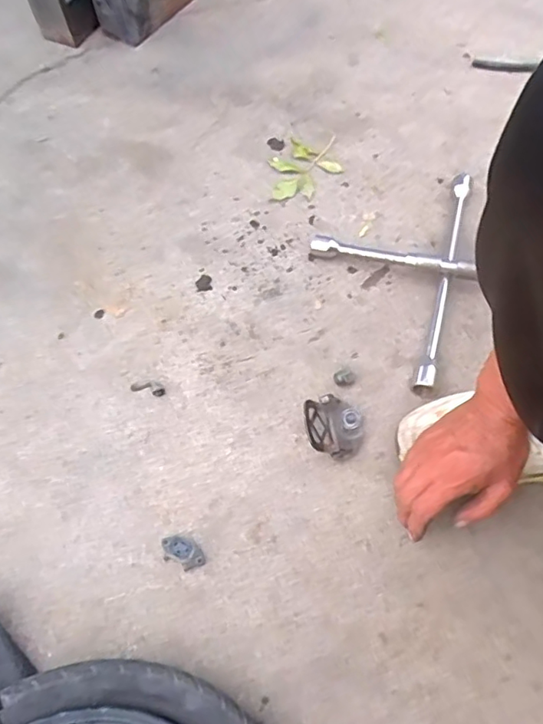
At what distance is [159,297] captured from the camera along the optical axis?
0.729 m

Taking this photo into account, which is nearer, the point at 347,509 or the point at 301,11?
the point at 347,509

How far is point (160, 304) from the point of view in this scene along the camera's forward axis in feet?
2.372

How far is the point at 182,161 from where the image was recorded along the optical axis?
853 mm

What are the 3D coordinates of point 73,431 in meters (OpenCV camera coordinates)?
(-0.224, 0.078, 0.636)

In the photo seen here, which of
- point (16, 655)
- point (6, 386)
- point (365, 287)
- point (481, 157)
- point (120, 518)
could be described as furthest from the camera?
point (481, 157)

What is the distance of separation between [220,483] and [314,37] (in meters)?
0.819

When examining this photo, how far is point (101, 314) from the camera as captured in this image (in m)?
0.708

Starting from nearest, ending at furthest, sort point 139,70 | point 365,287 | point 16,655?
point 16,655 → point 365,287 → point 139,70

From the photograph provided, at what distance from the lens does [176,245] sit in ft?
2.523

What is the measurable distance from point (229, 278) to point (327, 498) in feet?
1.035

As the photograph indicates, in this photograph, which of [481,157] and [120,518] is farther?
[481,157]

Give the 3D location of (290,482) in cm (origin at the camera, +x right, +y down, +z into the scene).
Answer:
(2.0, 13.0, 60.4)

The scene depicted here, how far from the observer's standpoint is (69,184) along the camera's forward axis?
32.07 inches

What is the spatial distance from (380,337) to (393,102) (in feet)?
1.460

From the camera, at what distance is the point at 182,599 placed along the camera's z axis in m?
0.552

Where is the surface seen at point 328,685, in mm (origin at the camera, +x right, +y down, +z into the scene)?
(52, 294, 513)

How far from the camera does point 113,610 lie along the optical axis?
0.547m

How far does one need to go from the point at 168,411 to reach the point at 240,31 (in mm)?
737

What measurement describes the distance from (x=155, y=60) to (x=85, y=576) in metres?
0.832

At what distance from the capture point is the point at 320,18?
40.72 inches

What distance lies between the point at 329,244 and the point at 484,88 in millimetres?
432

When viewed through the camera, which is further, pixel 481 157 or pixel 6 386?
pixel 481 157
